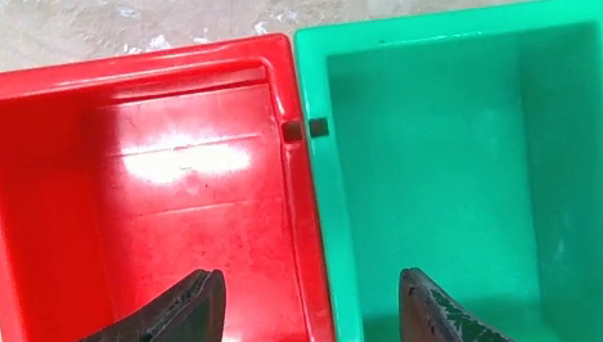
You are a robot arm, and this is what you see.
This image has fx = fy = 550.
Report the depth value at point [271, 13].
0.271 meters
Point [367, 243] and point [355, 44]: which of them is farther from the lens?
point [367, 243]
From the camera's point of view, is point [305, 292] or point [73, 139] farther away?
point [73, 139]
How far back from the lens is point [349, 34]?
0.194 meters
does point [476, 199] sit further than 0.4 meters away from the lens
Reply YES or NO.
NO
